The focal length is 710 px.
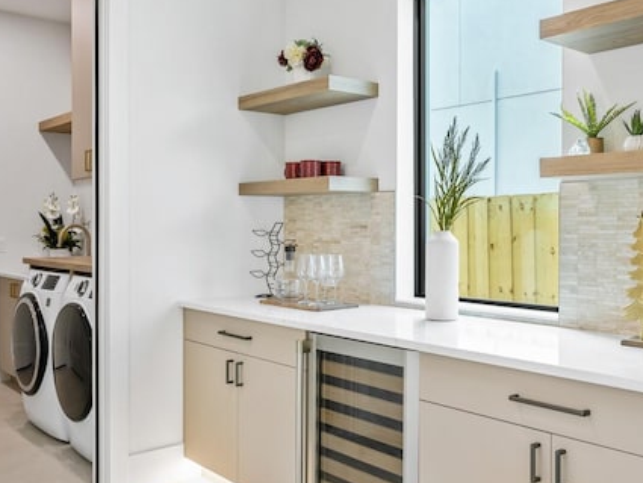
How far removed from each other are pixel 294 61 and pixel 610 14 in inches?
66.4

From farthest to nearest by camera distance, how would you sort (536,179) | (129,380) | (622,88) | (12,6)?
(12,6)
(129,380)
(536,179)
(622,88)

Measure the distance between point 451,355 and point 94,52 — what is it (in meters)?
2.18

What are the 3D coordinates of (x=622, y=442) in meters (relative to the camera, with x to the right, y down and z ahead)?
(0.71, 0.48, 1.64)

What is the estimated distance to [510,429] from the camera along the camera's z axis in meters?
1.91

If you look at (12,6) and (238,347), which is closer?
(238,347)

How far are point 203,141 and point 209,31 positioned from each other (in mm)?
546

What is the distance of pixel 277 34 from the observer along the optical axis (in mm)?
3737

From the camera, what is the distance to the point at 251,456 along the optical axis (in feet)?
9.59

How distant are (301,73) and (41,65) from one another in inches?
119

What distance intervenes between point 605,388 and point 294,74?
88.2 inches

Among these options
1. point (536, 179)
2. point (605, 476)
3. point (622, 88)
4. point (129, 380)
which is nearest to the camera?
point (605, 476)

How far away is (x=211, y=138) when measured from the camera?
3.50 meters

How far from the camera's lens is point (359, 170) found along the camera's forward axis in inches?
130

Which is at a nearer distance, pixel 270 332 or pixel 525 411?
pixel 525 411

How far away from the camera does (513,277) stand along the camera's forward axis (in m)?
2.82

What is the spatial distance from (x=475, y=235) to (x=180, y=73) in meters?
1.59

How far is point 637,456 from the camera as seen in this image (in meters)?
1.61

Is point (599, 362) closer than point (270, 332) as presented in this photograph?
Yes

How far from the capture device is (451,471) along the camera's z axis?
2.09 metres

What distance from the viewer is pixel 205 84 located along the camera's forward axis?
3473mm

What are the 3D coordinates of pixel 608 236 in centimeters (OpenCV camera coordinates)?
(97, -1, 232)

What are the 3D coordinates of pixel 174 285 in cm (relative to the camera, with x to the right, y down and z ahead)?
(-69, 20, 339)
